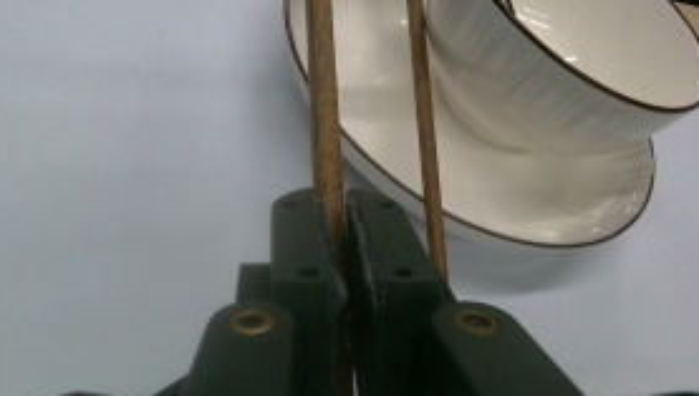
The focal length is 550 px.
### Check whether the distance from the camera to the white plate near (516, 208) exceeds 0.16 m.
yes

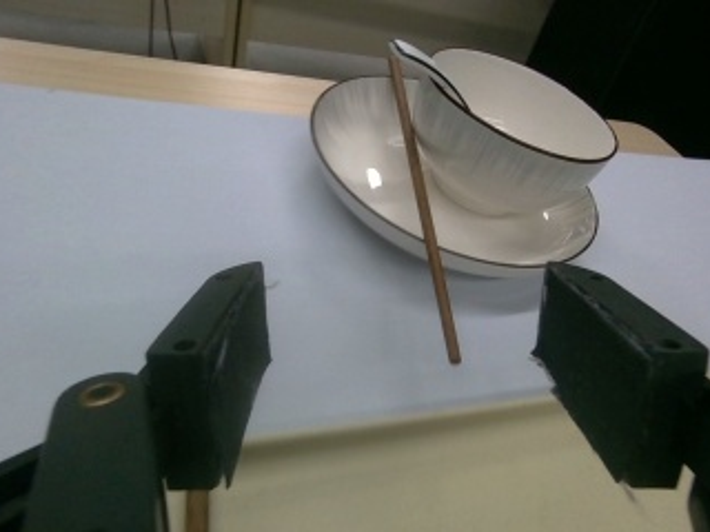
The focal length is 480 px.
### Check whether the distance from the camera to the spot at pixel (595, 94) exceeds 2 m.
no

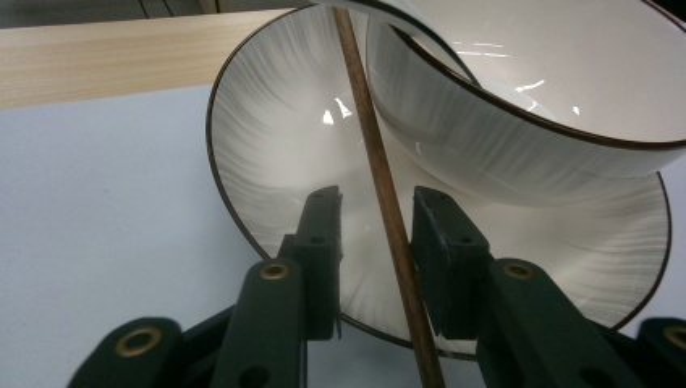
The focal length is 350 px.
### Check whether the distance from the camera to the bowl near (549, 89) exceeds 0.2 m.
no

